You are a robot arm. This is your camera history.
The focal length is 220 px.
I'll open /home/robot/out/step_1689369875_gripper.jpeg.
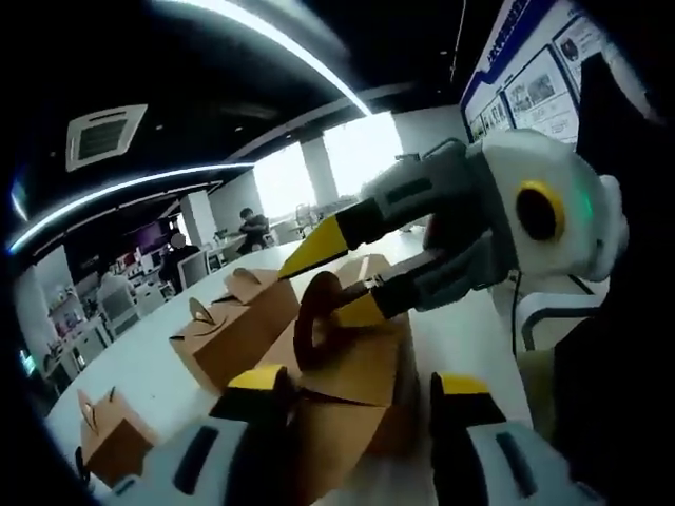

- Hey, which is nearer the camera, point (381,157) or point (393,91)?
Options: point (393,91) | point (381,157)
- point (393,91)
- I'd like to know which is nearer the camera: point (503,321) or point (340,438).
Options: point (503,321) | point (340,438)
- point (340,438)
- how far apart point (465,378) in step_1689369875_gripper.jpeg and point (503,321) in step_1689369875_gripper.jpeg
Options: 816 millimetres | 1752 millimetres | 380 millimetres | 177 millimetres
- 177 millimetres
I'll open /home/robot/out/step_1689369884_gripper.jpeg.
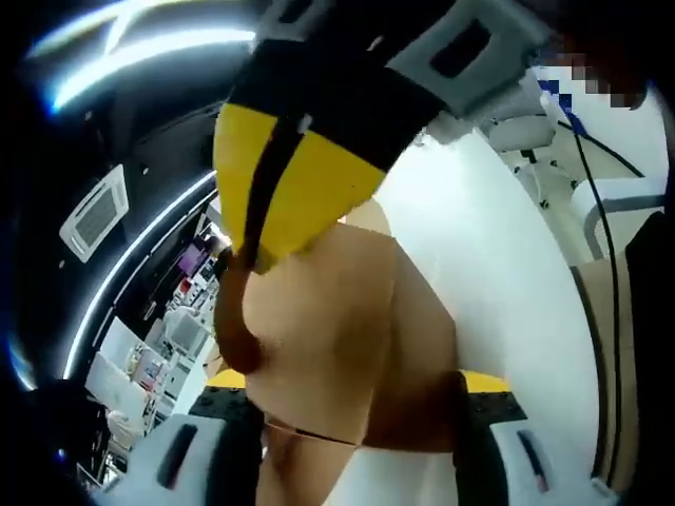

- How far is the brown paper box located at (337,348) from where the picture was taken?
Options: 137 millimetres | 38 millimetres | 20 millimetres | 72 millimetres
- 72 millimetres
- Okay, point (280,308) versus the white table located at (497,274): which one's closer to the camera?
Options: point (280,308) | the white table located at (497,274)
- point (280,308)
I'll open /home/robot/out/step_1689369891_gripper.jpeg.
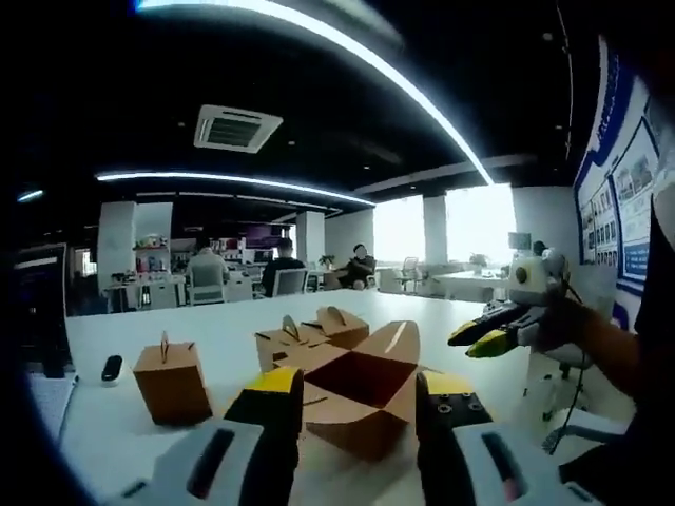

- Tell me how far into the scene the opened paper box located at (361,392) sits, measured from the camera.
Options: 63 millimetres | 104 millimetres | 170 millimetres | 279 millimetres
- 279 millimetres
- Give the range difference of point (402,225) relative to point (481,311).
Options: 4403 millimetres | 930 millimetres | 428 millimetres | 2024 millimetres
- 4403 millimetres
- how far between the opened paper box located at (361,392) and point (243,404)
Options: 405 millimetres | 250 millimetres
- 250 millimetres
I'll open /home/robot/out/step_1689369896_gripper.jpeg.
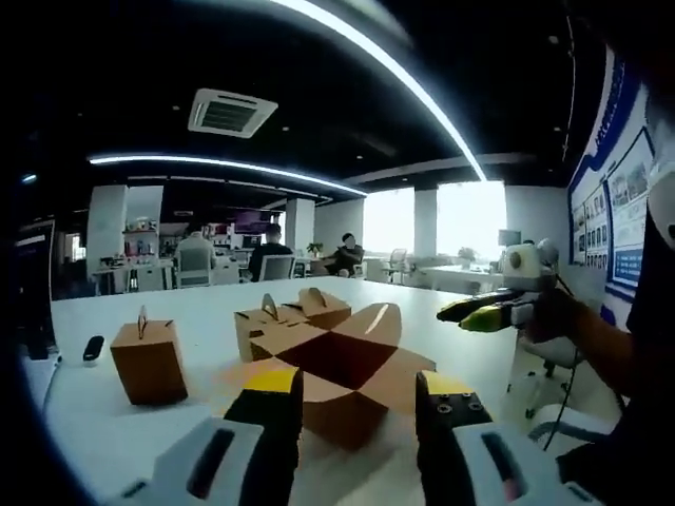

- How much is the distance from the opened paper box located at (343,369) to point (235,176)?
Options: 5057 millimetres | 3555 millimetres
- 5057 millimetres
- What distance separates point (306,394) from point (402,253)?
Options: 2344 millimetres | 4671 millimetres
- 4671 millimetres
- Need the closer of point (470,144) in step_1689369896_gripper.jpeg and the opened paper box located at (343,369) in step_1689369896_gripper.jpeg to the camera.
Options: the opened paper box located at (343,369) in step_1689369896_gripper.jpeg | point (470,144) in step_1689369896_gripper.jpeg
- the opened paper box located at (343,369) in step_1689369896_gripper.jpeg
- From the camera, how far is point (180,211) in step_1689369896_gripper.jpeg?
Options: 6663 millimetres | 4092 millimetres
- 4092 millimetres
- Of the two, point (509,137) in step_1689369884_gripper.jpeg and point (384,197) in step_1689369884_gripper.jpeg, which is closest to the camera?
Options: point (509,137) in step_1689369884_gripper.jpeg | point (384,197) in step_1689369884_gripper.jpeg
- point (384,197) in step_1689369884_gripper.jpeg
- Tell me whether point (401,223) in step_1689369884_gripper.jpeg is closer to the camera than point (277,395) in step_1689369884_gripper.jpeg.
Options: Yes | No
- No
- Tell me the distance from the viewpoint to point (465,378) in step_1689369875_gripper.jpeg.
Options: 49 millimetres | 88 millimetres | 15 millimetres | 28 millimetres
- 88 millimetres
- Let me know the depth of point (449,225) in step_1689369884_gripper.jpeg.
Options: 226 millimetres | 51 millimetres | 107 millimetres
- 226 millimetres
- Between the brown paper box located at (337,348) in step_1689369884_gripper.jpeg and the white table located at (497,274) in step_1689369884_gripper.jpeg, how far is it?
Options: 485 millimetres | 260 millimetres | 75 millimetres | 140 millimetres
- 140 millimetres
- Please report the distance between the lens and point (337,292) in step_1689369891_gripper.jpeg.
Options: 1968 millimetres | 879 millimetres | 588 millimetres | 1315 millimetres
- 1315 millimetres
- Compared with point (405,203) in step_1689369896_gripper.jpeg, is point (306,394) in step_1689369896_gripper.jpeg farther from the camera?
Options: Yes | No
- No
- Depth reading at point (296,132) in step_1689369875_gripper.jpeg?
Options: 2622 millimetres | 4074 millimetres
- 4074 millimetres
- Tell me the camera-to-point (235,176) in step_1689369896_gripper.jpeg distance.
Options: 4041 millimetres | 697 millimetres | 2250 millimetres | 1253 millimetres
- 4041 millimetres
